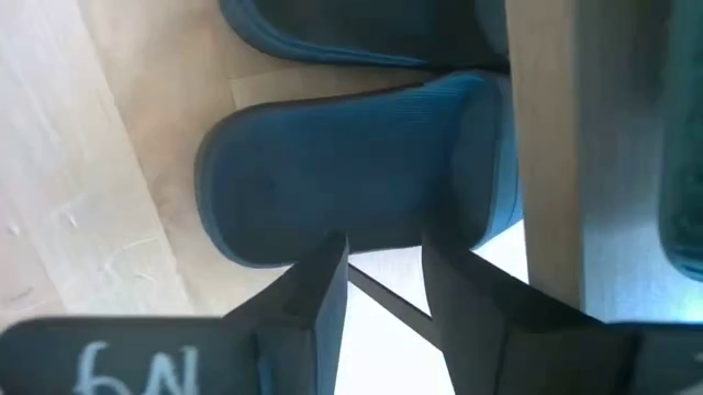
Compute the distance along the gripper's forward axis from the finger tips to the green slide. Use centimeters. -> 7.2 centimeters or so.
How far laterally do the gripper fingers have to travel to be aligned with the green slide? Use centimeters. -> Just about 1.1 centimeters to the left.
